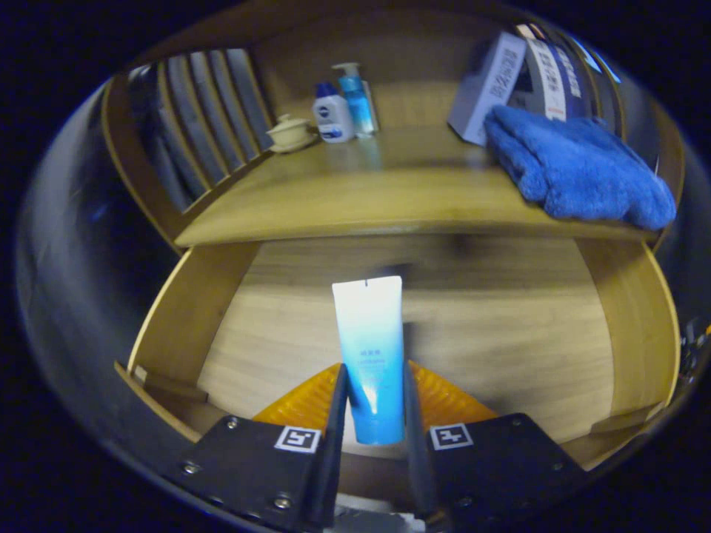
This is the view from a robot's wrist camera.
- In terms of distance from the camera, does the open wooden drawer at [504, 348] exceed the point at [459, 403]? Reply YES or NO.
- YES
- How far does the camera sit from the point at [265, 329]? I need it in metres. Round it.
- 0.26 metres
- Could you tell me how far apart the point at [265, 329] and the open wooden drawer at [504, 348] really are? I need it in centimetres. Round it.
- 26 centimetres
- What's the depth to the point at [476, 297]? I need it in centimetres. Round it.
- 23 centimetres
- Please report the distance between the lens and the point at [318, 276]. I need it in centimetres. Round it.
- 31 centimetres
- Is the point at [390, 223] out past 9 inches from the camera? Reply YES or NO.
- NO
